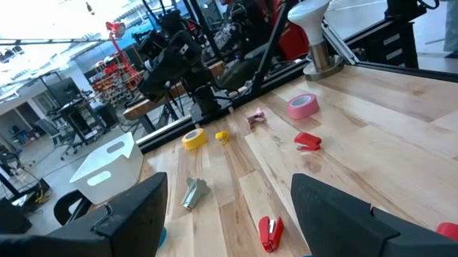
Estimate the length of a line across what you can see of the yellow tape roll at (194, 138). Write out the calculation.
Real size ≈ 5.9 cm
Endpoints: (184, 144), (205, 133)
Size in pixels = √((205 - 184)² + (144 - 133)²) = 24 px
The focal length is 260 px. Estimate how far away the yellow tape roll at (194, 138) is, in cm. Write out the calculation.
Distance from the camera = focal length · real size / size in pixels = 260 · 5.9 / 24 = 63.9 cm
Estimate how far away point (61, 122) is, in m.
4.721
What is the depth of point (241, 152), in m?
0.510
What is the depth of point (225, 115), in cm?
74.1
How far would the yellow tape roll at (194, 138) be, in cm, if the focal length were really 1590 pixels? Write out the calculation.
Distance from the camera = focal length · real size / size in pixels = 1590 · 5.9 / 24 = 390.9 cm
